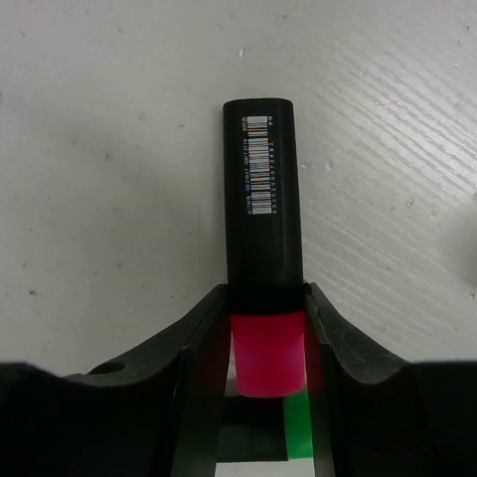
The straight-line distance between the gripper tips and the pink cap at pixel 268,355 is 2.5 cm.
